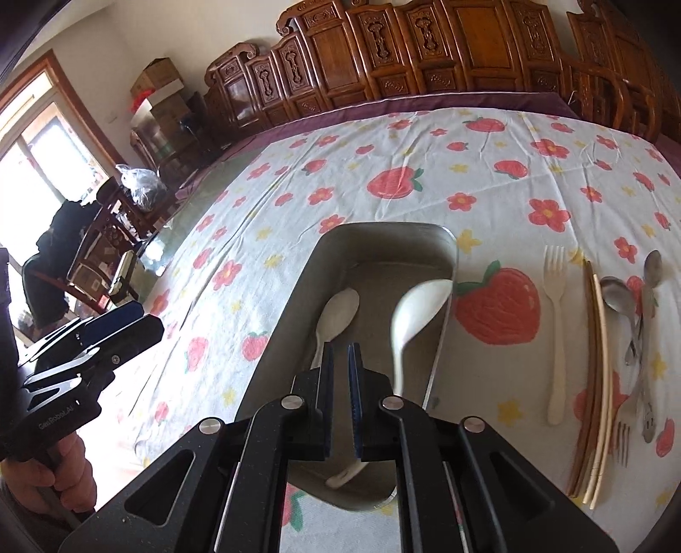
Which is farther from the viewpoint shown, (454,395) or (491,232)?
(491,232)

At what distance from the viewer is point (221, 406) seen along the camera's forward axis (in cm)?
23.3

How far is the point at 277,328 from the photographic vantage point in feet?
0.639

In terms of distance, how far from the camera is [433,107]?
72.9 centimetres

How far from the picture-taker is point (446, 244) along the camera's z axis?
19.4 centimetres

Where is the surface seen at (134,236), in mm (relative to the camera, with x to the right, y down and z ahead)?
(-1236, -305, 1214)

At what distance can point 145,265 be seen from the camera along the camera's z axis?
570 mm

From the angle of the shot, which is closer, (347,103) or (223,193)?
(223,193)

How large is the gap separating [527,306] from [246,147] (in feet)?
4.828

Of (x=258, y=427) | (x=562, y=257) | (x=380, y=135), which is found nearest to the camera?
(x=258, y=427)

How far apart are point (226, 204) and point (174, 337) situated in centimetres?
33.1

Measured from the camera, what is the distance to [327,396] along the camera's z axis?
87 mm

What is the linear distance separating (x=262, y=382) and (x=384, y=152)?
0.399 metres

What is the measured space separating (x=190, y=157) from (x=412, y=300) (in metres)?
1.813

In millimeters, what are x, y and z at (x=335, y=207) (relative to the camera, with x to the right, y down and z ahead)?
(-5, -110, 354)

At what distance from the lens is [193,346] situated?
11.93 inches

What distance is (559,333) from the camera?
0.153m

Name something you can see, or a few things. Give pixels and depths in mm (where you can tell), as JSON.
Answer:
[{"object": "metal tray", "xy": [383, 228], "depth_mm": 221}, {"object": "white fork", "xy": [557, 332], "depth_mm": 154}, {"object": "metal fork", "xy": [621, 438]}]
